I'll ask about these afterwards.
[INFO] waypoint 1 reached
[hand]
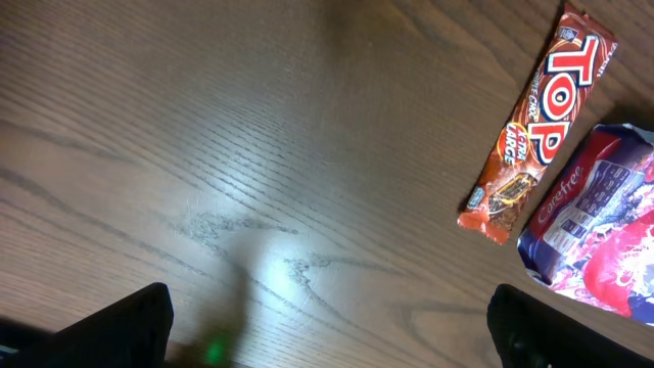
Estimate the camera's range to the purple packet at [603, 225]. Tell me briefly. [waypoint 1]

233 millimeters from the camera.

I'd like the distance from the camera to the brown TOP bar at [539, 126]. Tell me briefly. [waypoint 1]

249 millimeters, roughly.

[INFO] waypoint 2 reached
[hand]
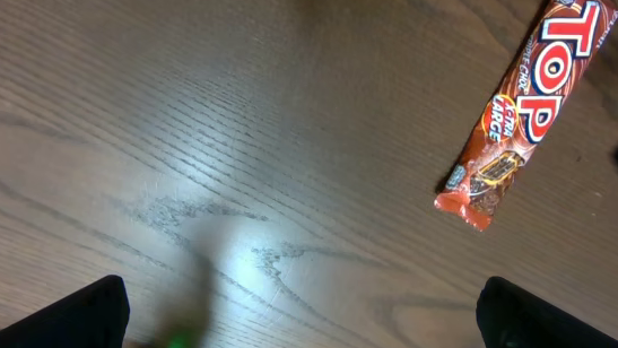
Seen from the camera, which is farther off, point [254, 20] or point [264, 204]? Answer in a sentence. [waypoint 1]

Point [264, 204] is farther.

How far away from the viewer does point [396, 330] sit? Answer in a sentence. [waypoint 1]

The camera is 330 millimeters from point [396, 330].

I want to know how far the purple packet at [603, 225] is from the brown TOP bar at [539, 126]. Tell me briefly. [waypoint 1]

Roughly 83 millimeters in a straight line.

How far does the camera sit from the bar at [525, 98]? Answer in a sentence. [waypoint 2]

That's 246 millimeters.

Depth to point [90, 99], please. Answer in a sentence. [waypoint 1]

That's 246 millimeters.

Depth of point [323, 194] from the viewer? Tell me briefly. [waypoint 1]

278 millimeters, roughly.

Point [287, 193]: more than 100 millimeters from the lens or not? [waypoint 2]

Yes.

